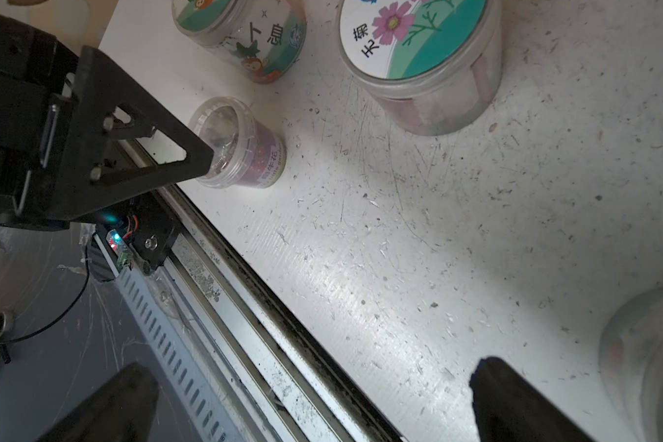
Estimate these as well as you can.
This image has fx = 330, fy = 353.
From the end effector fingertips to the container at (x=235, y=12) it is 0.243 m.
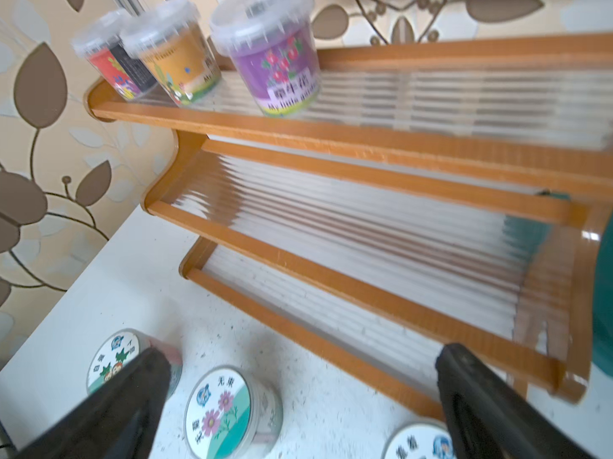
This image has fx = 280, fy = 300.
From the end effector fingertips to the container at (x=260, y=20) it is 0.166 m.
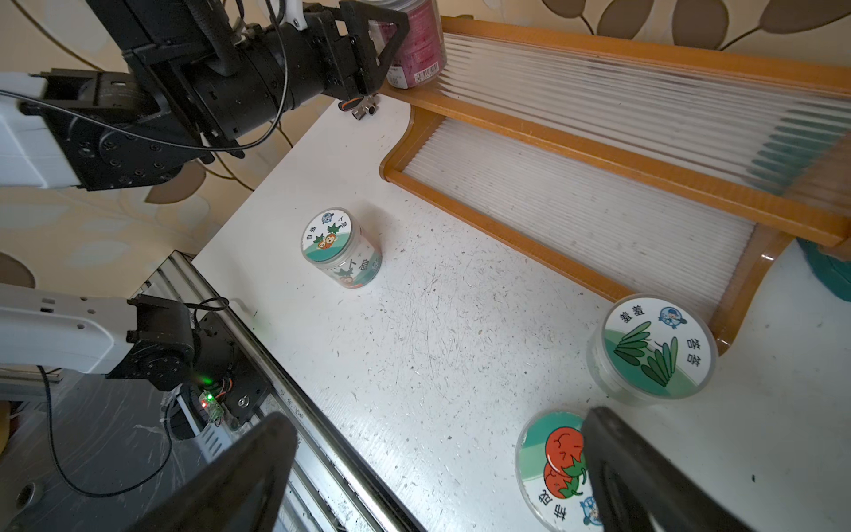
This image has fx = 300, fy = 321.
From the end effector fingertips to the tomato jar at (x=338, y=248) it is 0.325 m.
